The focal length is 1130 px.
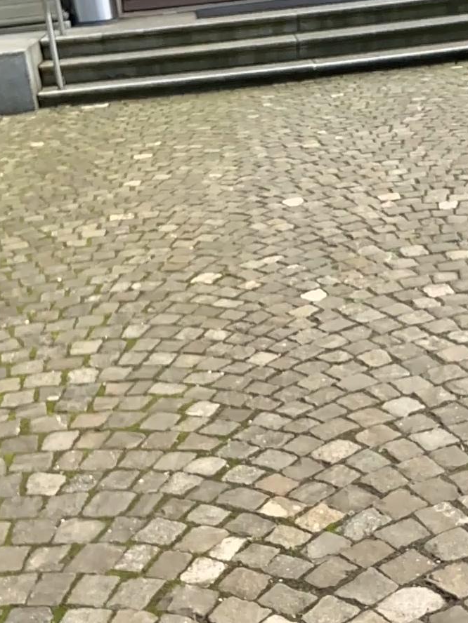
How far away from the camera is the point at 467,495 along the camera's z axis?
93.2 inches

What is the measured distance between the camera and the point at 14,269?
14.2 feet

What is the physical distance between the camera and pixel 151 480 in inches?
103

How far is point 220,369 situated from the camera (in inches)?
125

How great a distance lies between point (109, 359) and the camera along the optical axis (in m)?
3.35

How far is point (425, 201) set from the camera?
4514 millimetres

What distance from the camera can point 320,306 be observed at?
3532 millimetres

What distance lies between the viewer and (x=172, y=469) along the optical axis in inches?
105

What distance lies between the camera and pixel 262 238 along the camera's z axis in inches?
169
